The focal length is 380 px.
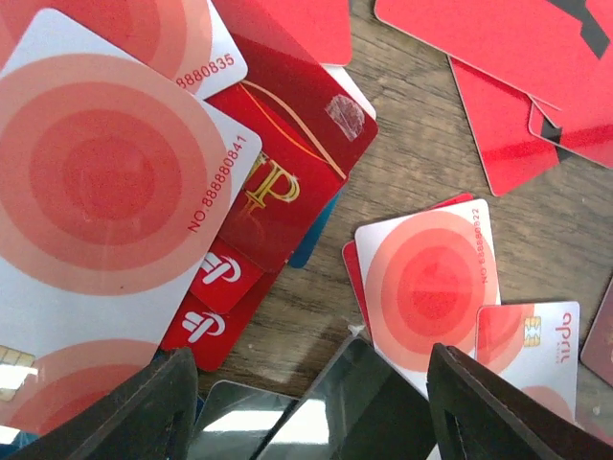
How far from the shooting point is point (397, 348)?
121mm

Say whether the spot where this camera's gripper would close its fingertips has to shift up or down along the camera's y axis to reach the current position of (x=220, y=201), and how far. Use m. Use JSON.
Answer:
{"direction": "up", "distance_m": 0.043}

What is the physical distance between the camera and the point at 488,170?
5.23 inches

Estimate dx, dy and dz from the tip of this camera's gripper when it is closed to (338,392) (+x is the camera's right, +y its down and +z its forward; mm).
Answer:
(8, 13, 18)

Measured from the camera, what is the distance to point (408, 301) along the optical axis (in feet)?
0.40

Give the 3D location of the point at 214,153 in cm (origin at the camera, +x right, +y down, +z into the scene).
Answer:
(-2.4, -2.0, 9.3)

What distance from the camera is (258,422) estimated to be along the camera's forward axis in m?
0.10

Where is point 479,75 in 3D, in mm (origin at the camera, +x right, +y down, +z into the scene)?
(59, -55, 130)

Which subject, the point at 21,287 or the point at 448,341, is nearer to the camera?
the point at 21,287

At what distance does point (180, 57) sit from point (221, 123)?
1.8 cm

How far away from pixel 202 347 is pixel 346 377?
0.04 metres

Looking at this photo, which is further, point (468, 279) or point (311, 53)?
point (468, 279)

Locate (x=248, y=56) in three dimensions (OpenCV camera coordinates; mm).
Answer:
(-16, -46, 97)

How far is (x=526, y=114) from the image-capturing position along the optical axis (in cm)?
13.9

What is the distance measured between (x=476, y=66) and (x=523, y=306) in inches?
3.51

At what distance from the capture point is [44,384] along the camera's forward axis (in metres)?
0.08

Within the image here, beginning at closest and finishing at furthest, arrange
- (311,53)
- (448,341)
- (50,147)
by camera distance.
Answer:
(50,147) < (311,53) < (448,341)

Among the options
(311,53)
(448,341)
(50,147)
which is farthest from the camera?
(448,341)

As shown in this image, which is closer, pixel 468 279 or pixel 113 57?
pixel 113 57

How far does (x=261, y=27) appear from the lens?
0.323 ft

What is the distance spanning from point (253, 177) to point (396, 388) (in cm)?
8.0

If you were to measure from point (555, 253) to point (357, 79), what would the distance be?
0.10 meters

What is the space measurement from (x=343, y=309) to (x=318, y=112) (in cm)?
5.8

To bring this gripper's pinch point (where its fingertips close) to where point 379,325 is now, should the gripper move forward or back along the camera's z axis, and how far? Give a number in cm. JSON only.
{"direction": "forward", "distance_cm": 2.3}

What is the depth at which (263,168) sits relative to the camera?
9.9 centimetres

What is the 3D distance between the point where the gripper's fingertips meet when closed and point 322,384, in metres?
0.02

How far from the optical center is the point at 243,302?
0.10 meters
